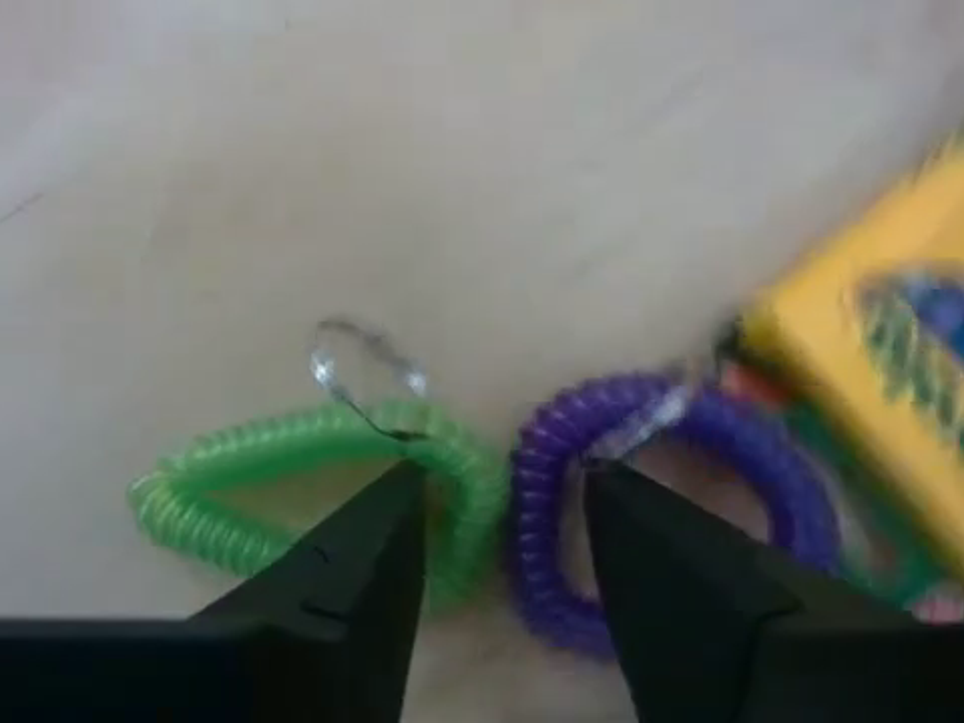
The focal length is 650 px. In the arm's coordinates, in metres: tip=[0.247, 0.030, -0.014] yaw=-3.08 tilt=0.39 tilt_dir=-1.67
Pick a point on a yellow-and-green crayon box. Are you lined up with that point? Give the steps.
Yellow-and-green crayon box: pixel (920, 324)
Where the gripper would land: (511, 481)
Gap right in the image ≈ 0.067 m
Gap up in the image ≈ 0.026 m
Image right, in the arm's axes = (cos(yaw), sin(yaw)) = (cos(-3.08), sin(-3.08)) = (-0.998, -0.062)
Image up, in the arm's axes = (-sin(yaw), cos(yaw)) = (0.062, -0.998)
Move = gap right · image right + gap up · image up = 0.067 · (-0.998, -0.062) + 0.026 · (0.062, -0.998) = (-0.065, -0.030) m
New position = tip + move = (0.247, 0.030) + (-0.065, -0.030) = (0.182, 0.000) m
Length of the move = √((-0.065)² + (-0.030)²) = 0.072 m
Lined up (within 0.02 m)? 0.072 ≥ 0.02, so no
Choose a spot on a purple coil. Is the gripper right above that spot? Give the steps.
Purple coil: pixel (724, 428)
Where the gripper would land: (511, 481)
Gap right in the image ≈ 0.033 m
Gap up in the image ≈ 0.009 m
Image right, in the arm's axes = (cos(yaw), sin(yaw)) = (cos(-3.08), sin(-3.08)) = (-0.998, -0.062)
Image up, in the arm's axes = (-sin(yaw), cos(yaw)) = (0.062, -0.998)
Move = gap right · image right + gap up · image up = 0.033 · (-0.998, -0.062) + 0.009 · (0.062, -0.998) = (-0.032, -0.011) m
New position = tip + move = (0.247, 0.030) + (-0.032, -0.011) = (0.215, 0.019) m
Length of the move = √((-0.032)² + (-0.011)²) = 0.034 m
Lined up (within 0.02 m)? 0.034 ≥ 0.02, so no
